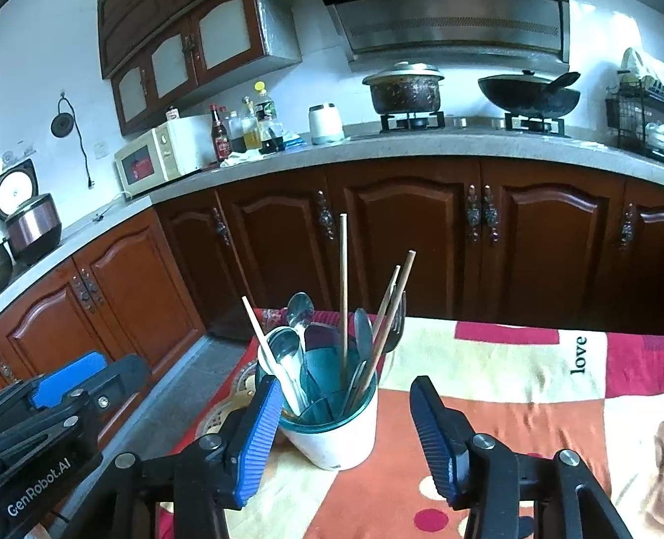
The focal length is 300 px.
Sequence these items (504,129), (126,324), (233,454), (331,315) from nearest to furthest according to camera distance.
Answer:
(233,454) < (331,315) < (504,129) < (126,324)

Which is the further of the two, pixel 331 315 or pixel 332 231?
pixel 332 231

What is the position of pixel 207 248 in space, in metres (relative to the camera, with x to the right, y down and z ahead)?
(-0.479, -0.091, 1.102)

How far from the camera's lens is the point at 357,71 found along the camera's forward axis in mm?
1085

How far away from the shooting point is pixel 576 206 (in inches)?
21.76

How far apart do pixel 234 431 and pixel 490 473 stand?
0.07 m

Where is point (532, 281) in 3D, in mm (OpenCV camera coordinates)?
(544, 19, 695)

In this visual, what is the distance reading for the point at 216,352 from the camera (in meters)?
1.37

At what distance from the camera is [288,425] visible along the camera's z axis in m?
0.25

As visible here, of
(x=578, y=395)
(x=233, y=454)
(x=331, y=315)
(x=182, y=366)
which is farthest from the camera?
(x=182, y=366)

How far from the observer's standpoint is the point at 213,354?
1.36 meters

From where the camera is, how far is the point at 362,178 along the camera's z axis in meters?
0.76

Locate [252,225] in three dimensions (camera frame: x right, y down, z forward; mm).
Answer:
(-261, -150, 973)

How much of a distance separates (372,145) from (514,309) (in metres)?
0.60

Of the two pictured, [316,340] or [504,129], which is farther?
[504,129]

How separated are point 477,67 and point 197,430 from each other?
1.41 m

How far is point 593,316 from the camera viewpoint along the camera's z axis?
0.64 metres

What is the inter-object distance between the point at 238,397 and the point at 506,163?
736 millimetres

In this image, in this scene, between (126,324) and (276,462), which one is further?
(126,324)

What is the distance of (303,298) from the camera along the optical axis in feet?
1.02

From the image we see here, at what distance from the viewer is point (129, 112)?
1.26m

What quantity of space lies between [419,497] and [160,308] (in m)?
1.24

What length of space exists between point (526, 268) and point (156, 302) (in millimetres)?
1354
